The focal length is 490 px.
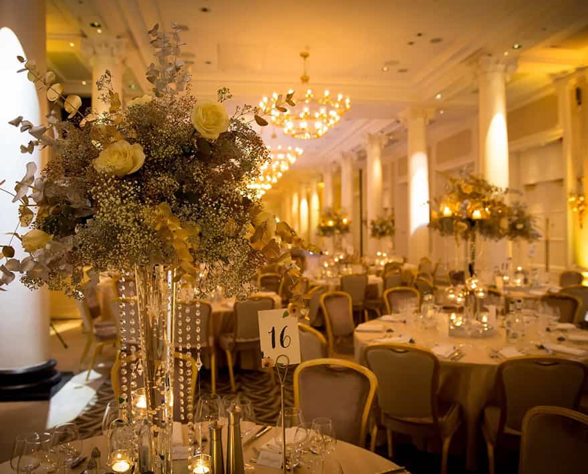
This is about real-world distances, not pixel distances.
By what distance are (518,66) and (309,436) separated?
8387 mm

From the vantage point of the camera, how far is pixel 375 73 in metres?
9.60

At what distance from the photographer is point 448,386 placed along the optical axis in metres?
3.34

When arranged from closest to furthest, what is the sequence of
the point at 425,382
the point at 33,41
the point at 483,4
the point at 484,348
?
the point at 425,382 → the point at 484,348 → the point at 33,41 → the point at 483,4

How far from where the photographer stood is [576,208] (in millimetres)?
8977

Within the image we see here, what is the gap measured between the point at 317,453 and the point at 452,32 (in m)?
7.44

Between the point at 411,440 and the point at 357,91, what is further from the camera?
the point at 357,91

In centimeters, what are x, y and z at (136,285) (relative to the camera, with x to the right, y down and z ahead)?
(-47, 14, 146)

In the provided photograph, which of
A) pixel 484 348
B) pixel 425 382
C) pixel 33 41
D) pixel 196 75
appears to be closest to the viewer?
pixel 425 382

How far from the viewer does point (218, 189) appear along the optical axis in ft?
4.50

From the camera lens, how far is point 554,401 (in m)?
2.77

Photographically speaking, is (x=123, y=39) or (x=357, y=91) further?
(x=357, y=91)

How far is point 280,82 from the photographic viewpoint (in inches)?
386

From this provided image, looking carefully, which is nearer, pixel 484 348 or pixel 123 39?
pixel 484 348

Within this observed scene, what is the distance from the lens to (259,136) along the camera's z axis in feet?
4.81

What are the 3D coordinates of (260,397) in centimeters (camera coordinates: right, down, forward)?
(-33, 158, 479)

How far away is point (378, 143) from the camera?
14523 mm

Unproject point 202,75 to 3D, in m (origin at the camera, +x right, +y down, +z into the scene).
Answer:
(-1.79, -3.18, 9.54)

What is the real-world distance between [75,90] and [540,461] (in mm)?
10282

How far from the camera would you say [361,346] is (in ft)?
12.7

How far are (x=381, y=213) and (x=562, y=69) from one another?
626 cm

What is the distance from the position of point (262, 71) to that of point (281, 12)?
2.70 meters

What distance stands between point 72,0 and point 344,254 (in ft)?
26.1
